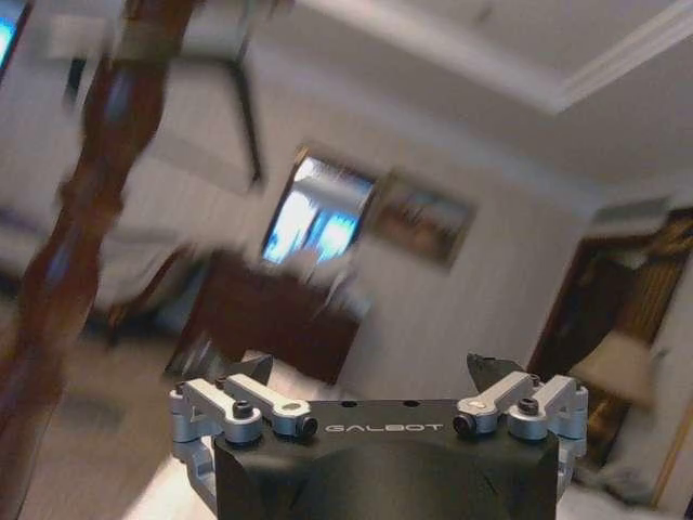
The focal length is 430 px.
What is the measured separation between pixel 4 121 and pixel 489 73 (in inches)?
143.51

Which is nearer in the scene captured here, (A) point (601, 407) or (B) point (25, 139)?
(A) point (601, 407)

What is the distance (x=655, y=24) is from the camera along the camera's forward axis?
187.4 cm

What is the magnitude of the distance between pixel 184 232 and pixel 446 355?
241.7cm

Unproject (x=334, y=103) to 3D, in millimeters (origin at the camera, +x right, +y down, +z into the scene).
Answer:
(-120, -1338, 3512)

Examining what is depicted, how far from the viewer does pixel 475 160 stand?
3.62 metres

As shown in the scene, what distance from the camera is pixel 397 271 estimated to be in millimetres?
3606

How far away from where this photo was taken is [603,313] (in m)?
3.37

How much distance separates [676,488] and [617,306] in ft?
4.92

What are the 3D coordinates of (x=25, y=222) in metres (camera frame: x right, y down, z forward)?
(-2.389, -0.318, 3.125)

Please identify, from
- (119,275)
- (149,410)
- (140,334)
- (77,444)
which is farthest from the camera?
(140,334)

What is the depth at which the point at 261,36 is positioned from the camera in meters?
3.23

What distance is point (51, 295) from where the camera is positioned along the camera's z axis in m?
0.50

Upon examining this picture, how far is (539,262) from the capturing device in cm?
369.8

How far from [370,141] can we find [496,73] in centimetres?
120.9

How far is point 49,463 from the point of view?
5.284 feet

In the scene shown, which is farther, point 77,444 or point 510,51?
point 510,51

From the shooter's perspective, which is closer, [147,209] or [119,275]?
[119,275]

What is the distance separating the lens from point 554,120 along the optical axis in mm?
2788

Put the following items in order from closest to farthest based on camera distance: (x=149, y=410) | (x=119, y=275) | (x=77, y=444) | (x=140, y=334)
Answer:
(x=77, y=444)
(x=149, y=410)
(x=119, y=275)
(x=140, y=334)

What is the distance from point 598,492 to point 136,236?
11.359ft

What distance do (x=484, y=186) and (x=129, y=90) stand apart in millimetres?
3487

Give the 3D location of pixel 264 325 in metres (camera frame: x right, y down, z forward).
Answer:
(-0.596, 0.426, 3.040)
